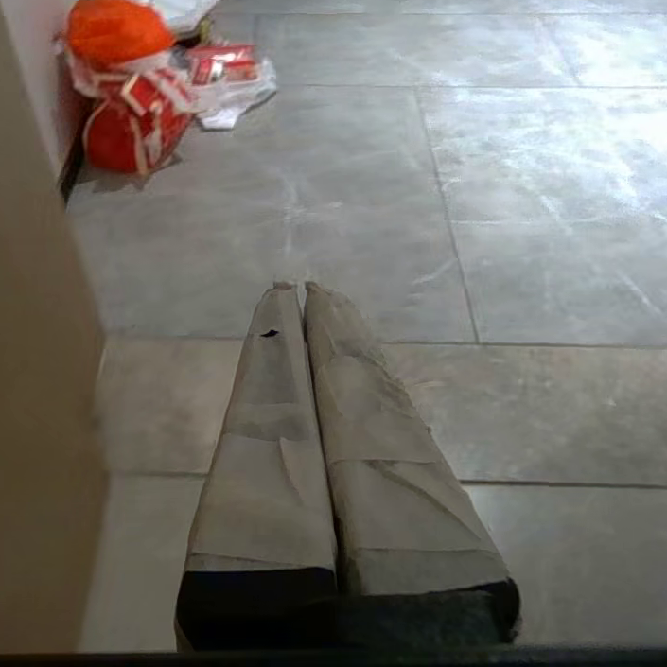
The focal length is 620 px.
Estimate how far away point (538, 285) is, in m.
1.069
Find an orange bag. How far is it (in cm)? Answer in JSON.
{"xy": [117, 34], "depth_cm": 109.8}
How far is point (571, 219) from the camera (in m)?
1.180
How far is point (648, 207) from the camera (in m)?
1.196
